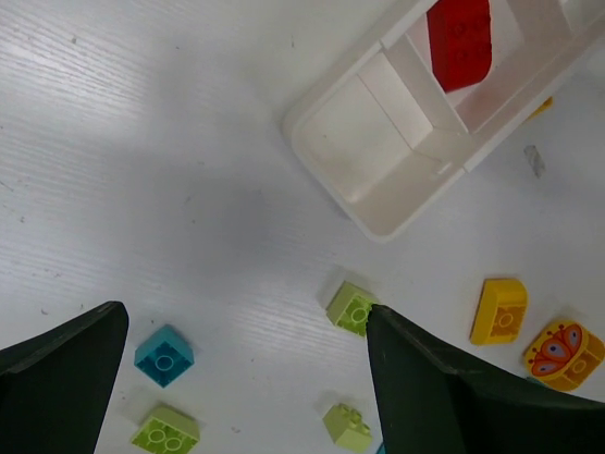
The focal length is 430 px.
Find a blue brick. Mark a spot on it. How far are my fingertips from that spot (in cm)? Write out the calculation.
Where the fingertips would meet: at (239, 313), depth ≈ 14.9 cm
Blue brick: at (163, 358), depth ≈ 32.3 cm
Forward = object depth − fingertip depth = 32.3 − 14.9 = 17.4 cm
Right of the fingertips ≈ -6.4 cm
Down from the fingertips ≈ 5.4 cm
Total distance = √(forward² + right² + down²) = √(17.4² + (-6.4)² + 5.4²) = 19.3 cm
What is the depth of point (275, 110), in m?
0.29
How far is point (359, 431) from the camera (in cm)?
37.3
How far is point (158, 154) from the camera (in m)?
0.28
